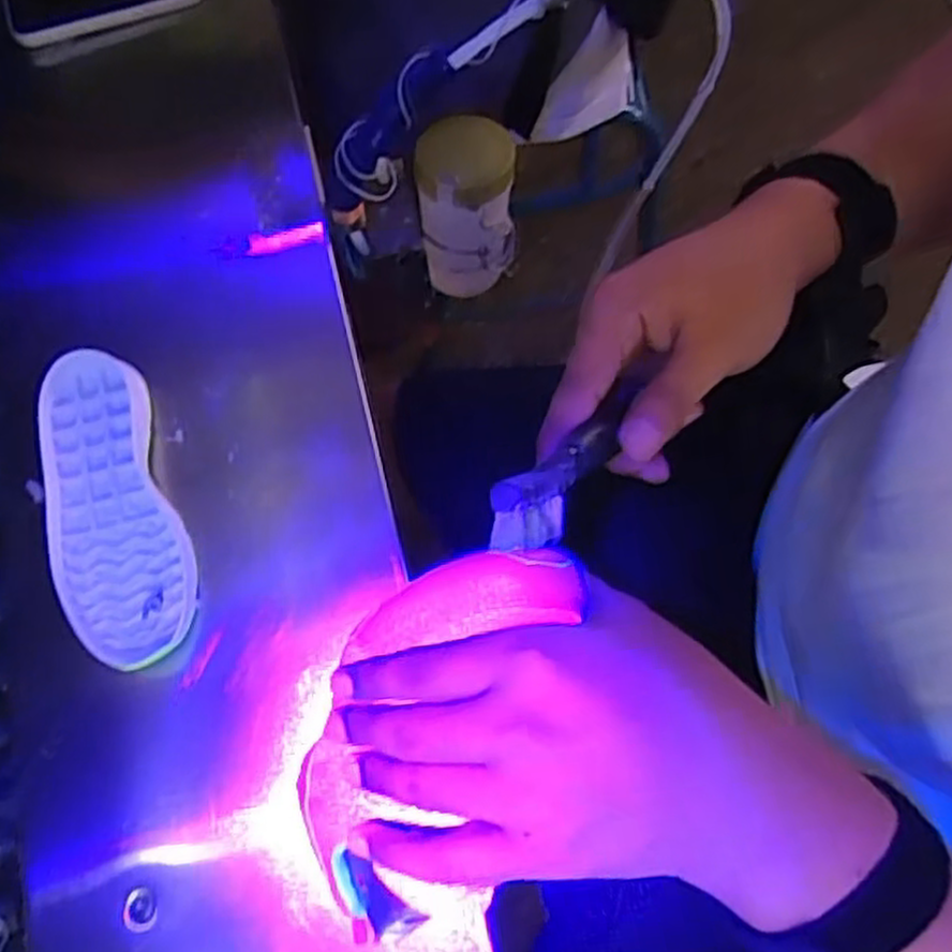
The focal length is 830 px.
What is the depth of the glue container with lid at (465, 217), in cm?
66.1
